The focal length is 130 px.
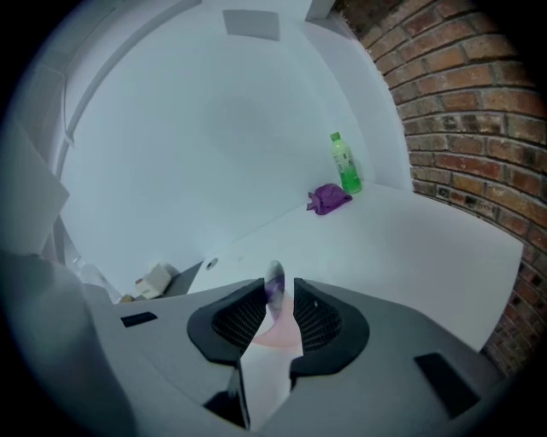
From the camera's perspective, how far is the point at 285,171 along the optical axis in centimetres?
47.6

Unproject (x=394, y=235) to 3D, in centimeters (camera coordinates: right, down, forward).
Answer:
(22.5, 3.5, 19.6)

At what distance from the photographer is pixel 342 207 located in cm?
36.6

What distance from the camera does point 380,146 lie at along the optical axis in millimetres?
303

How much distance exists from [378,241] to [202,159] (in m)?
0.586

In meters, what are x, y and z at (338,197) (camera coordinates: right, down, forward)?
(0.196, -0.064, 0.386)

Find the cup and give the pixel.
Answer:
(278,332)

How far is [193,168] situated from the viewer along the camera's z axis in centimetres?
42.9

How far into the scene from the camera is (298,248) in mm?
317

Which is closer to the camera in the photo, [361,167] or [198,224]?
[361,167]

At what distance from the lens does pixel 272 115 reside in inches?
15.61

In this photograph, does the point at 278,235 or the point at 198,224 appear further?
the point at 198,224

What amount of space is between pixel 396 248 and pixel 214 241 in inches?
24.13

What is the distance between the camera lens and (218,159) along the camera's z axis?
431mm

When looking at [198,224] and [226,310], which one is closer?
[226,310]

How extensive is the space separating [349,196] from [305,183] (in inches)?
7.28

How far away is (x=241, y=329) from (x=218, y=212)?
492 mm

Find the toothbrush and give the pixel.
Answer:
[274,288]

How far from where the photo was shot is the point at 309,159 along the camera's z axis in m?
0.466
